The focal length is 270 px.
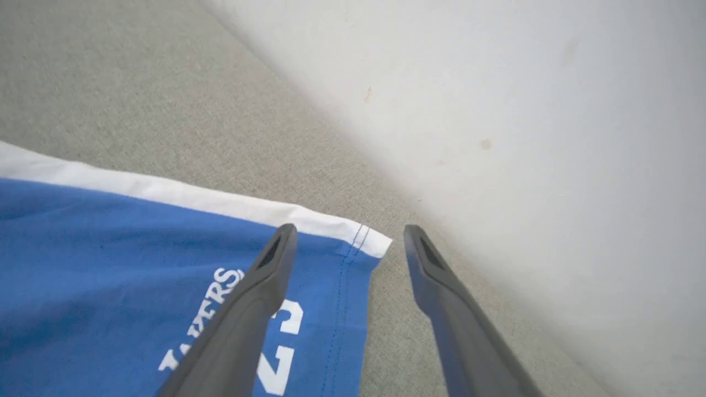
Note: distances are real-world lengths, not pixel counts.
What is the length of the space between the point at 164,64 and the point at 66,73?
6.7cm

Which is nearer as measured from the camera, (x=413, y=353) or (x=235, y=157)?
(x=413, y=353)

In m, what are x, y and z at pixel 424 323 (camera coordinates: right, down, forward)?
(0.040, 0.060, 0.157)

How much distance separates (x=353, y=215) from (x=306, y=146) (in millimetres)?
70

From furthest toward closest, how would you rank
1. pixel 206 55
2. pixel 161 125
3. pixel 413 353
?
1. pixel 206 55
2. pixel 161 125
3. pixel 413 353

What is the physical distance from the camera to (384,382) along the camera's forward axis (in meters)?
0.133

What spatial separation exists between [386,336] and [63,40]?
0.337 metres

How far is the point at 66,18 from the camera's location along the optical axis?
0.741 ft

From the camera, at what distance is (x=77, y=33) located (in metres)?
0.216

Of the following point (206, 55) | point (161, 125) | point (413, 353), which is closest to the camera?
point (413, 353)

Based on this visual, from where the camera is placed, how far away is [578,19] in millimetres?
171

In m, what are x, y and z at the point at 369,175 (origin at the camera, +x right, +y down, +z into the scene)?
(0.012, -0.034, 0.216)

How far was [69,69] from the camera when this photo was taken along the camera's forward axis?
0.627 feet

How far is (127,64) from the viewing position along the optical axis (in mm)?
211

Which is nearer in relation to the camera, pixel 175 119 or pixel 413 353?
pixel 413 353

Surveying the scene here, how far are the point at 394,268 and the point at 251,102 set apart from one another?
6.96 inches

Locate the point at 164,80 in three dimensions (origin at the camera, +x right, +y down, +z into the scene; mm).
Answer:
(-151, -110, 211)

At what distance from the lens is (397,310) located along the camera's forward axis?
0.516 feet

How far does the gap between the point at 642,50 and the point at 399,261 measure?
20.0 centimetres

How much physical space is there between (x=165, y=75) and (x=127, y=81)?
27 mm

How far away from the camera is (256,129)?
20.8 cm

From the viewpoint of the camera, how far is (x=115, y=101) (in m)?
0.185
